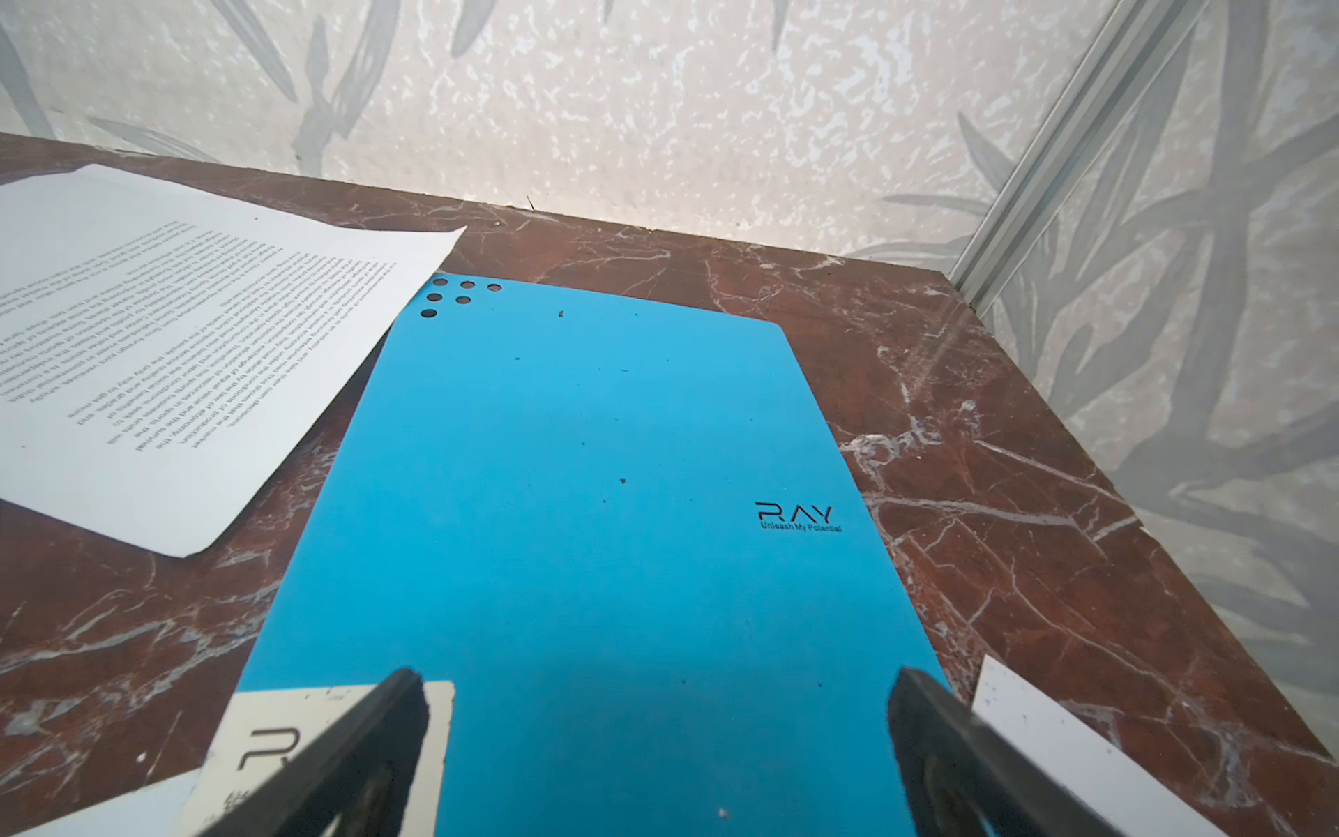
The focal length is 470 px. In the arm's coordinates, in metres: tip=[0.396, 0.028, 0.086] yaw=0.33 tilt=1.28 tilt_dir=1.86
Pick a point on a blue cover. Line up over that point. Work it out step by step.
Blue cover: at (593, 536)
Spot straight below the gripper: (618, 771)
Offset right in the picture ≈ -0.014 m
Offset up in the picture ≈ 0.071 m
Picture right, in the arm's axes = (cos(yaw), sin(yaw)) = (cos(0.33), sin(0.33)) = (0.946, 0.324)
Picture up, in the arm's axes = (-sin(yaw), cos(yaw)) = (-0.324, 0.946)
Move = offset right × picture right + offset up × picture up = -0.014 × (0.946, 0.324) + 0.071 × (-0.324, 0.946) = (-0.036, 0.063) m
Target = tip + move = (0.396, 0.028) + (-0.036, 0.063) = (0.360, 0.091) m
Distance to move = √((-0.036)² + 0.063²) = 0.073 m
Lined up already (within 0.02 m)? 0.073 ≥ 0.02, so no
